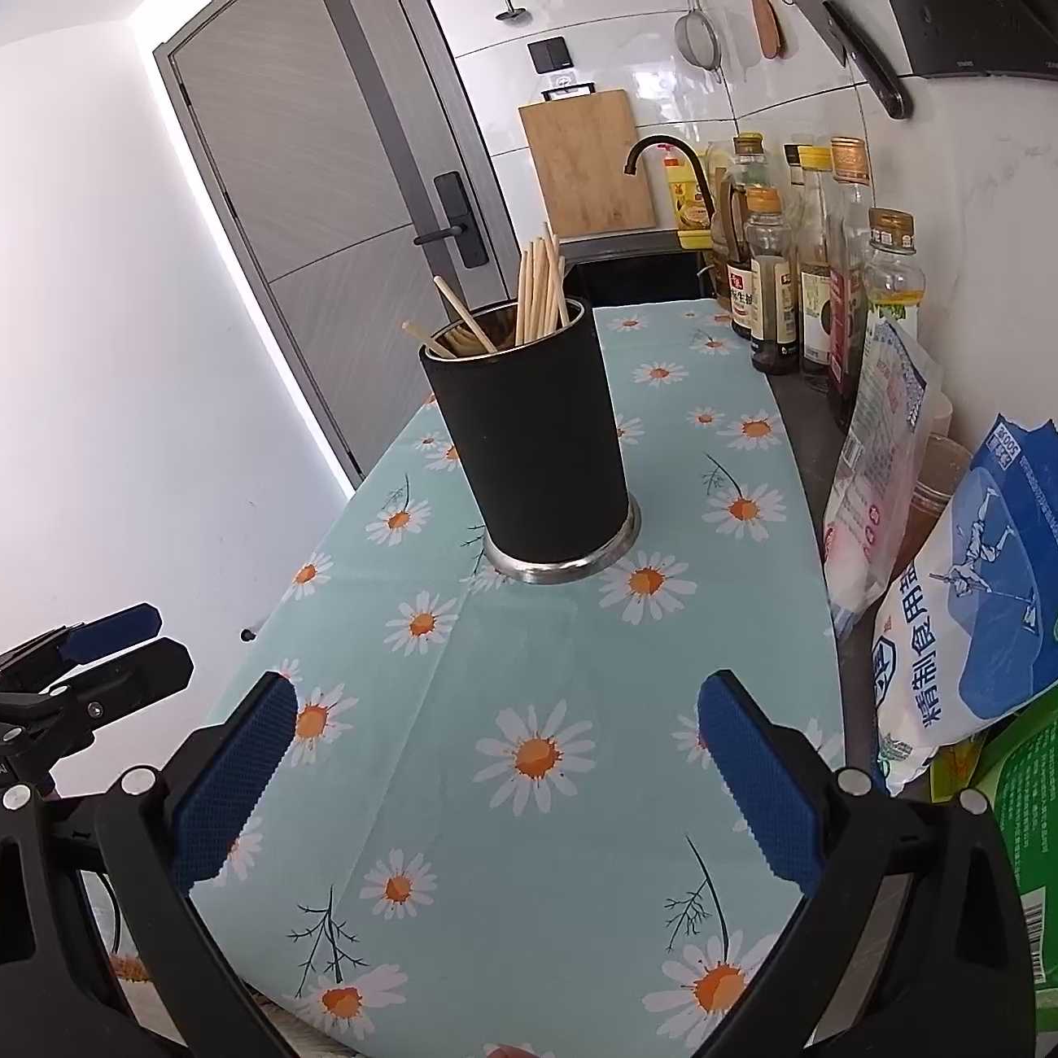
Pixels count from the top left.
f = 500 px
Operator: Measure the straight-line distance from the cutting board seen at (583,137) to the black cylindrical holder seen at (529,413). Answer in a sentence.
Robot: As the crow flies, the cutting board seen at (583,137) to the black cylindrical holder seen at (529,413) is 1044 mm.
Operator: From where the camera stands, is the cutting board or the daisy-print cloth closer? Answer in a sentence.
Robot: Between the daisy-print cloth and the cutting board, the nearer to the camera turns out to be the daisy-print cloth.
Operator: Quick one: is the black cylindrical holder under 40 mm wide?
Robot: no
Operator: At what distance from the camera does the black cylindrical holder appear? Answer in a sentence.
Robot: The range from the camera to the black cylindrical holder is 263 mm.
Operator: What length does the black cylindrical holder have? Answer in a sentence.
Robot: In real life, the black cylindrical holder is about 194 mm long.
